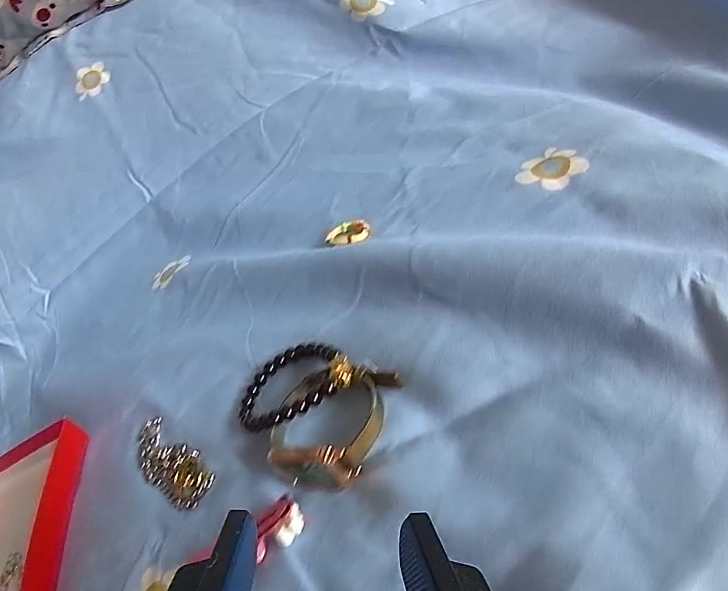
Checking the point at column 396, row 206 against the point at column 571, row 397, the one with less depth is the point at column 571, row 397.
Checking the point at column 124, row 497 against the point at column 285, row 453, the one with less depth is the point at column 285, row 453.
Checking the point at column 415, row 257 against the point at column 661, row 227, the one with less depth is the point at column 661, row 227.
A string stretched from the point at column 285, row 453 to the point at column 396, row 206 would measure 186 mm.
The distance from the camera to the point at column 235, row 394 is 263 mm.
